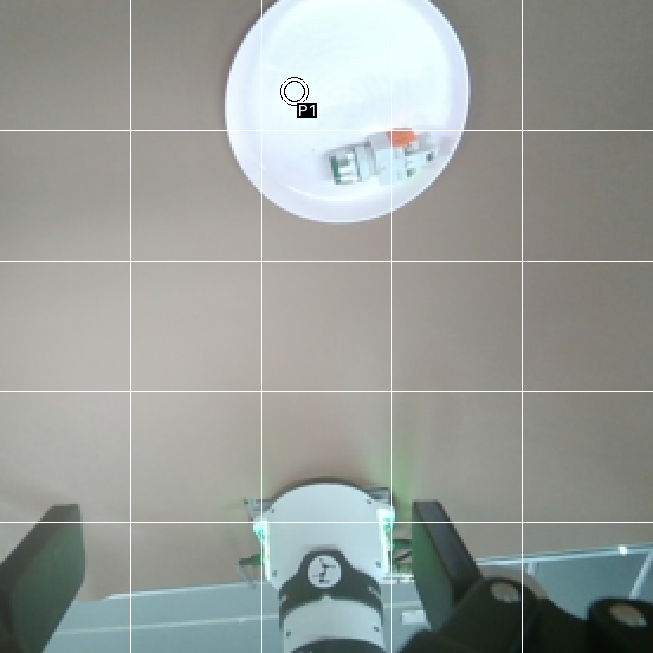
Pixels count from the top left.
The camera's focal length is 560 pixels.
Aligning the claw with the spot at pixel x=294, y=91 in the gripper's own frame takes 2.1 cm to the right and 19.5 cm up.
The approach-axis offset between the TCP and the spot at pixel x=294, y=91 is 28.7 cm.
